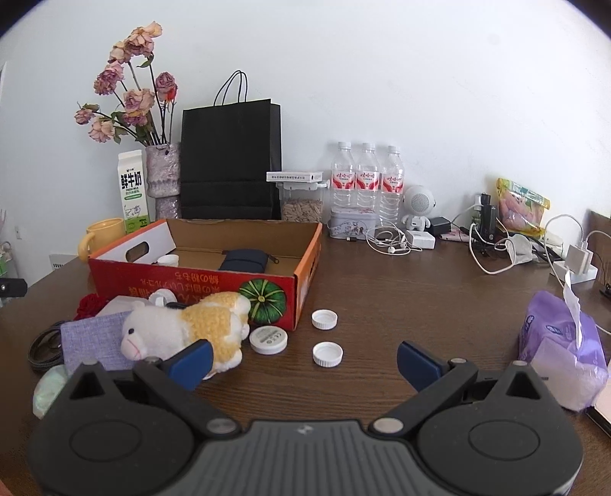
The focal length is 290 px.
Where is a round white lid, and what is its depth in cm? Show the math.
Position in the image: (323, 319)
Edge pixels: (311, 319), (337, 319)
Size in the image = 337 − 311 = 26 px
Actual size ≈ 3.2 cm
Distance from the camera = focal length × actual size ÷ size in the image = 290 × 3.2 ÷ 26 = 35.7 cm
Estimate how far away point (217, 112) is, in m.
0.594
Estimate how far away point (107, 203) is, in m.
0.836
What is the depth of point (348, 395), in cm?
23.9
